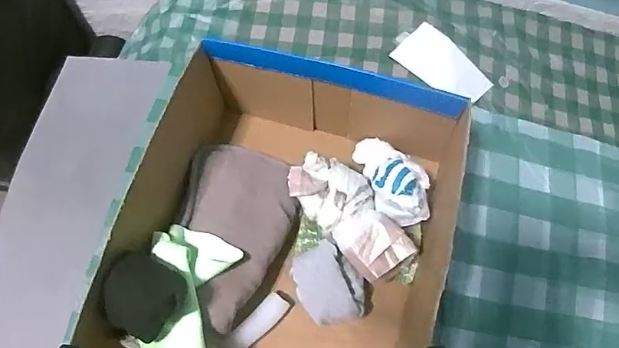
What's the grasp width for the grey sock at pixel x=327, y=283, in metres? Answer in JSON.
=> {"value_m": 0.070}
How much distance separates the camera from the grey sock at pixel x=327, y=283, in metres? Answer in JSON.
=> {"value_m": 0.365}
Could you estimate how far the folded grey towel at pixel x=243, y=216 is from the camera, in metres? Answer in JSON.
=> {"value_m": 0.394}
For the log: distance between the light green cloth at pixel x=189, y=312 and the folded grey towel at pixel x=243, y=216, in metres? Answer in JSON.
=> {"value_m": 0.097}
